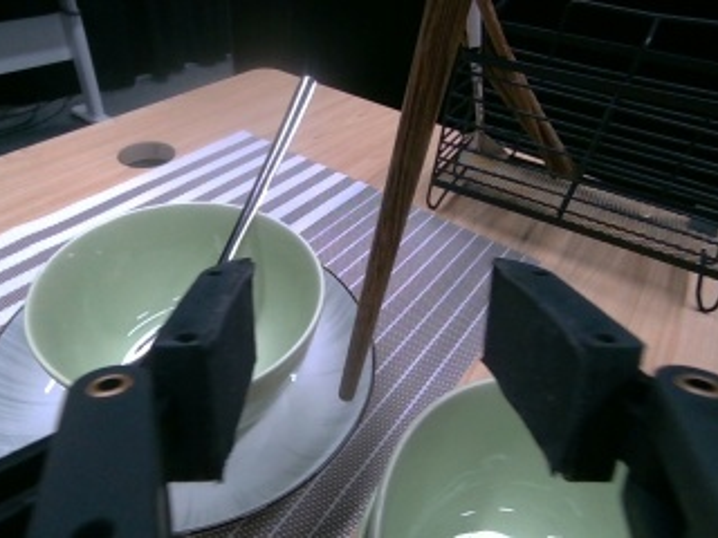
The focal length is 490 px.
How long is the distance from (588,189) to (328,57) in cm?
119.2

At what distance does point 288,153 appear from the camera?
0.446m

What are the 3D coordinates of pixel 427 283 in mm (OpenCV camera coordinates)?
(45, 10, 331)

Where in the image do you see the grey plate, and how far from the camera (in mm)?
(297,438), 223 mm

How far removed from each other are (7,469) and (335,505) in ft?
0.576

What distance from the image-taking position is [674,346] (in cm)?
31.4

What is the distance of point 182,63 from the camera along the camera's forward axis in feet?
7.347

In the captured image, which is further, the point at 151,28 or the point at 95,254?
the point at 151,28

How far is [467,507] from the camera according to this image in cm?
17.9

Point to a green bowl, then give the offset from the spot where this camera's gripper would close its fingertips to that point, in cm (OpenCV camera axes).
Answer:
[126, 279], offset (-11.6, -0.3, 11.9)

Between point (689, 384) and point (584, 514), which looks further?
point (584, 514)

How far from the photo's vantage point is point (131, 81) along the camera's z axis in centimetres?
207.2

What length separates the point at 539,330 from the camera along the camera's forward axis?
8.4 cm

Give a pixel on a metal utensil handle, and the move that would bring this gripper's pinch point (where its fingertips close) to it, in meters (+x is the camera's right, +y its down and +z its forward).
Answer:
(281, 146), offset (-0.041, -0.070, 0.134)

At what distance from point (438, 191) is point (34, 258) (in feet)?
1.021

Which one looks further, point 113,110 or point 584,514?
point 113,110

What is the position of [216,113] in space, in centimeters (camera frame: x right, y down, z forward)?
(-14.9, -16.2, 49.7)

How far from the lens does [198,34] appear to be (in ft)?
7.347

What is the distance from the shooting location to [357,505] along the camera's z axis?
0.213 metres

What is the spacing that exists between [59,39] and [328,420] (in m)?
1.906
